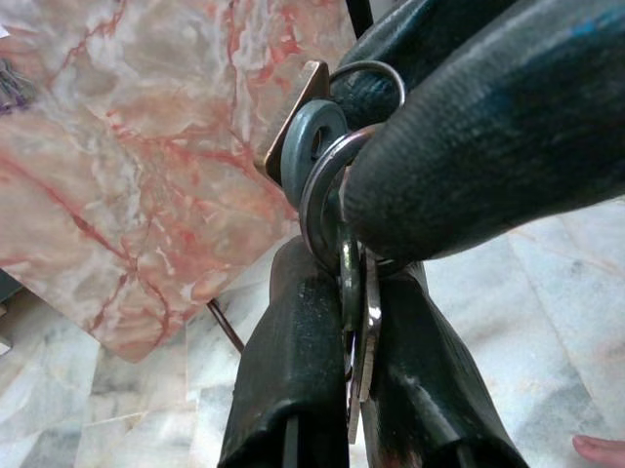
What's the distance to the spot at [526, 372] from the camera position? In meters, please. 0.781 m.
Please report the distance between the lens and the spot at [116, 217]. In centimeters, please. 71.3 cm.
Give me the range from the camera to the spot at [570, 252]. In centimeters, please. 93.5 cm.
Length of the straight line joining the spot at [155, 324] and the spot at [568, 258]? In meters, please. 0.945 m.
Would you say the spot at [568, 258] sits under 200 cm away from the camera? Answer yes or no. Yes.
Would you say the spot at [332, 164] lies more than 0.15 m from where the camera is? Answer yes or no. No.
